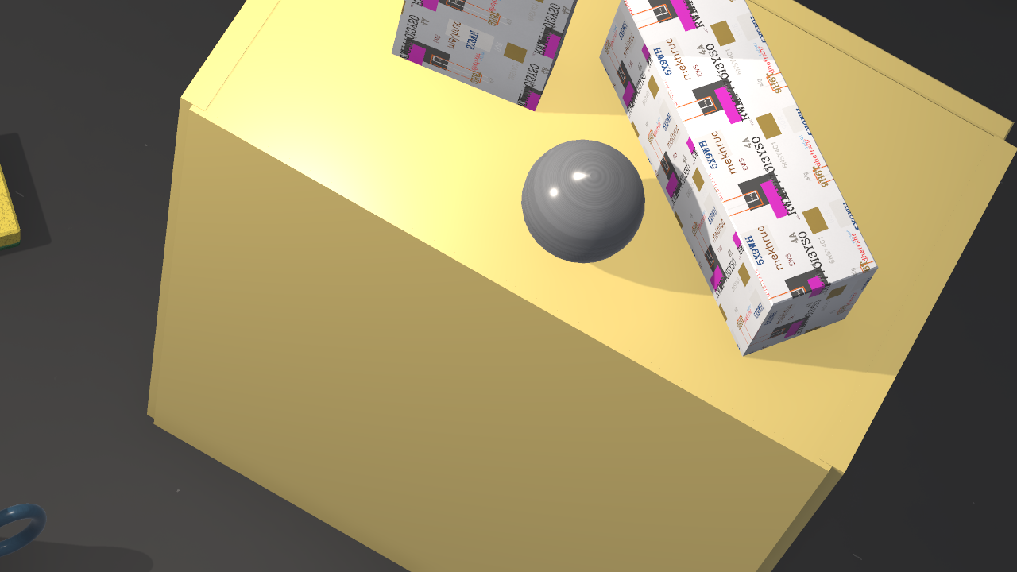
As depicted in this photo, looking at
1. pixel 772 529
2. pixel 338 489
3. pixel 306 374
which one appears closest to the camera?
pixel 772 529

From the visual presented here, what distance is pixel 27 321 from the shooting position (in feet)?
7.135

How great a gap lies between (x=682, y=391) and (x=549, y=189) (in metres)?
0.134

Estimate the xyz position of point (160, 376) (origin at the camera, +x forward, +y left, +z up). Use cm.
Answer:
(207.3, 23.2, -6.1)

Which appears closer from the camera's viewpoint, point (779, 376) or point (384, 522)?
point (779, 376)

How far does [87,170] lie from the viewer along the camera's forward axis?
2225 millimetres

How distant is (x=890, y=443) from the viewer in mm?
2234

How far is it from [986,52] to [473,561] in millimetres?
612

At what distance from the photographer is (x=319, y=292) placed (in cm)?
181.7

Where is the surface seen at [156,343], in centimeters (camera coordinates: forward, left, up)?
(203.4, 23.1, -3.8)

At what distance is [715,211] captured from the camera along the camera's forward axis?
1.651 metres

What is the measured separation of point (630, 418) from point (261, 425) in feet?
1.273

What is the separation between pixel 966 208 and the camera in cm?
174.1

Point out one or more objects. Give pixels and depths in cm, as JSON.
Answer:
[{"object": "ball", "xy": [583, 201], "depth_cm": 163.8}]

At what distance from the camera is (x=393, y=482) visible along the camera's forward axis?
2017mm

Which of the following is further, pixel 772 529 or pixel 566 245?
pixel 772 529

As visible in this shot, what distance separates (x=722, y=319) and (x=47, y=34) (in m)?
0.754

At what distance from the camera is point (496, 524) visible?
1986 millimetres
